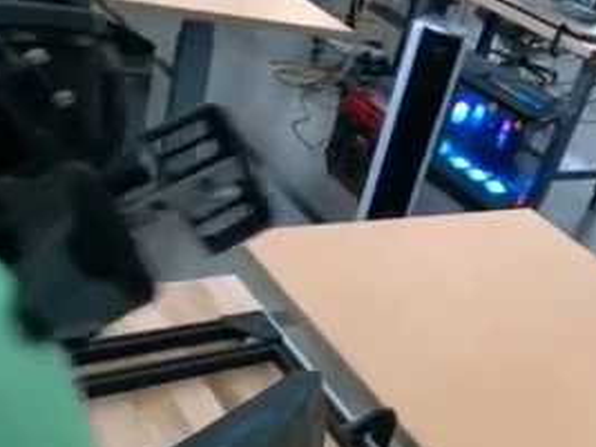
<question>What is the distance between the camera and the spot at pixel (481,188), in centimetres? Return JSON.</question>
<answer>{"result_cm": 324.5}</answer>
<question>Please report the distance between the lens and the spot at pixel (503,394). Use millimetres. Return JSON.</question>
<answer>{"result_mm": 945}</answer>
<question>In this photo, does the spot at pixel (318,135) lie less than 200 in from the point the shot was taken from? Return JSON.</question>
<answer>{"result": true}</answer>
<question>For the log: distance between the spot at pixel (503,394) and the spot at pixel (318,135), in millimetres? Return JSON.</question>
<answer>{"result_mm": 2787}</answer>
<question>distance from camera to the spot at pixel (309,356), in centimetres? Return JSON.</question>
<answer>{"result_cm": 94.8}</answer>
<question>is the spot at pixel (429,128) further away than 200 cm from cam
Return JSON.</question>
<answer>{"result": true}</answer>
